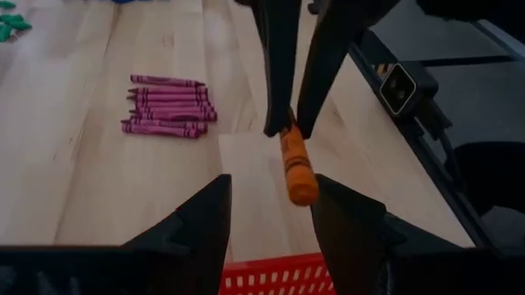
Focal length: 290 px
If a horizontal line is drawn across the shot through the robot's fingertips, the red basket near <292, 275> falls below it.
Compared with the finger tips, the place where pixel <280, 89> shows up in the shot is higher.
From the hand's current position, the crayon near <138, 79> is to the left.
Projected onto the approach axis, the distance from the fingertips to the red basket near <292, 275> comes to 4.5 cm.
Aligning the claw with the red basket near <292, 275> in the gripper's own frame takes 1.7 cm to the right and 8.8 cm down.
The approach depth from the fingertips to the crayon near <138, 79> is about 26.0 cm.
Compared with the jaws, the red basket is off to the right.
